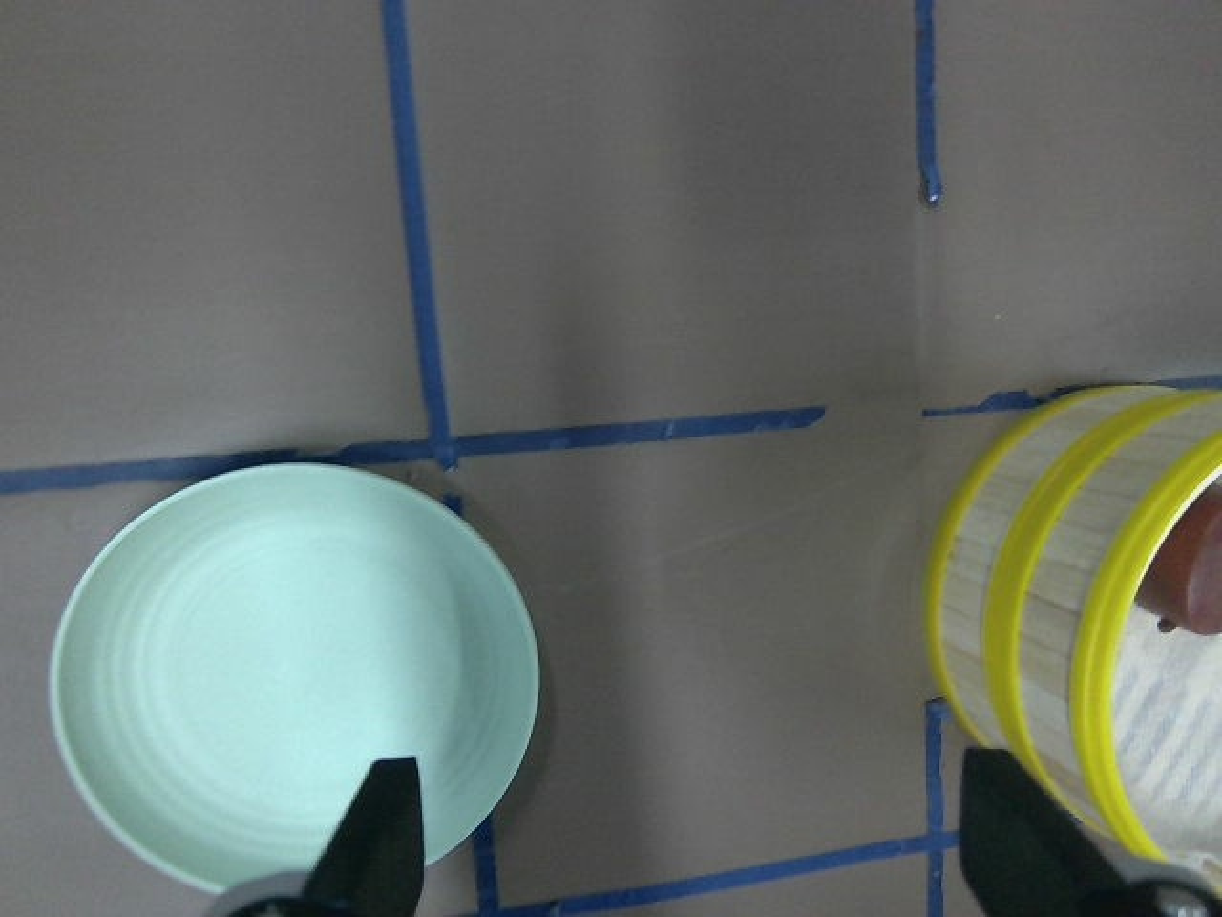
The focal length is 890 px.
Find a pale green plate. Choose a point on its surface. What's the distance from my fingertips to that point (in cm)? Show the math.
Where the fingertips would meet: at (684, 779), depth ≈ 16.0 cm
Pale green plate: at (294, 625), depth ≈ 40.4 cm
Forward = object depth - fingertip depth = 40.4 - 16.0 = 24.4 cm
Right of the fingertips ≈ -15.9 cm
Down from the fingertips ≈ 1.7 cm
Straight-line distance = sqrt(forward^2 + right^2 + down^2) = sqrt(24.4^2 + (-15.9)^2 + 1.7^2) = 29.2 cm
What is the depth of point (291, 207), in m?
0.383
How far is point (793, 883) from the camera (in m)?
0.473
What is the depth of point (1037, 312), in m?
0.455
